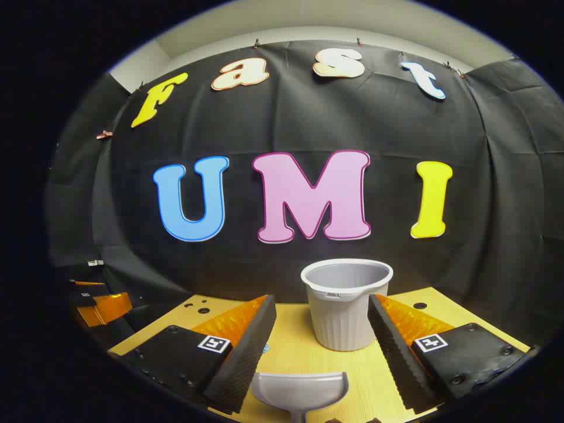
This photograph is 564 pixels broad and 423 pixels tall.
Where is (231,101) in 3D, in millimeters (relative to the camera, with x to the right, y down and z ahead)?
(-200, -430, 534)

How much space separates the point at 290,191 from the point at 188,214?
348 millimetres

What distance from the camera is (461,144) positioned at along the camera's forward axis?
1.383 ft

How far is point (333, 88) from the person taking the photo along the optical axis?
0.483m

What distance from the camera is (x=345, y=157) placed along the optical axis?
48.9 centimetres

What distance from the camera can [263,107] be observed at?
520 mm

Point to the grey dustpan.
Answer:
(299, 390)

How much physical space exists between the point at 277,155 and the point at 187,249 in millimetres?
471

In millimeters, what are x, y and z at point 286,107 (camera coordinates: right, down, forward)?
(-2, -371, 508)

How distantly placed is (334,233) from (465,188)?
21.25 inches

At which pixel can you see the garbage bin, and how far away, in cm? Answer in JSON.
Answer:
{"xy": [345, 309], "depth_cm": 29.5}

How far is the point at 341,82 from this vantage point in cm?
47.5

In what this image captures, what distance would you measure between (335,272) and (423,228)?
0.337 metres

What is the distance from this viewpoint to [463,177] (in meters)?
0.430

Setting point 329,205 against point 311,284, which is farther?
point 329,205

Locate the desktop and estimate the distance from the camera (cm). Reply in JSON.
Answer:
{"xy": [294, 346], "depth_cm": 38.3}

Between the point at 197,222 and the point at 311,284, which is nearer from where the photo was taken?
the point at 311,284

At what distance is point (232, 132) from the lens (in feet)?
1.763

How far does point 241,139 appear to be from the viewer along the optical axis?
21.04 inches
